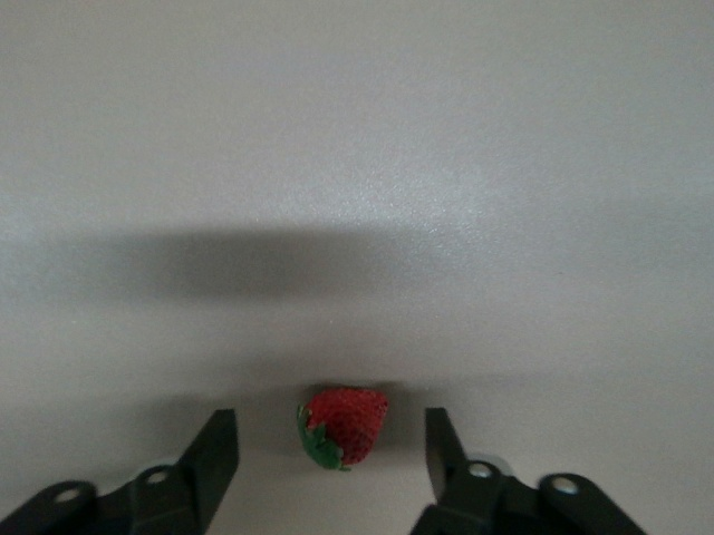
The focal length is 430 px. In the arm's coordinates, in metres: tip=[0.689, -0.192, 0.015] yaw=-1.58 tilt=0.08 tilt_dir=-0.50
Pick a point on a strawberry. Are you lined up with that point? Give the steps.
Strawberry: at (340, 420)
Going straight down, the gripper lands at: (331, 426)
Offset right in the picture ≈ 0.003 m
Offset up in the picture ≈ 0.002 m
Picture right, in the arm's axes = (cos(yaw), sin(yaw)) = (cos(-1.58), sin(-1.58)) = (-0.009, -1.000)
Picture up, in the arm's axes = (-sin(yaw), cos(yaw)) = (1.000, -0.009)
Move = offset right × picture right + offset up × picture up = 0.003 × (-0.009, -1.000) + 0.002 × (1.000, -0.009) = (0.002, -0.003) m
Goal = tip + move = (0.689, -0.192) + (0.002, -0.003) = (0.691, -0.195) m
Length of the move = √(0.002² + (-0.003)²) = 0.004 m
Lined up (within 0.02 m)? 0.004 < 0.02, so yes
